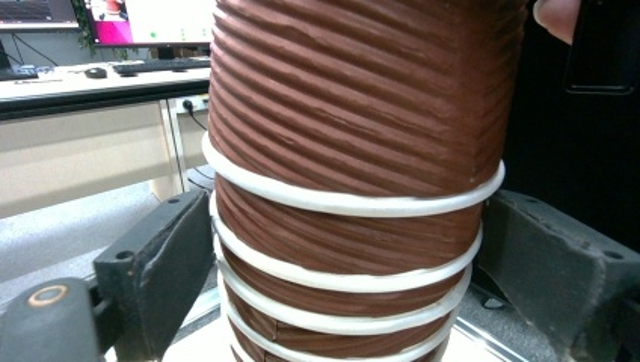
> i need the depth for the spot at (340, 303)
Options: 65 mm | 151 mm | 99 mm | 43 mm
65 mm
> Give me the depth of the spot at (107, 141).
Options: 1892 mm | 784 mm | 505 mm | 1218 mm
1218 mm
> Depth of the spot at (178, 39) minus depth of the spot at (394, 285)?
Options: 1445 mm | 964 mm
1445 mm
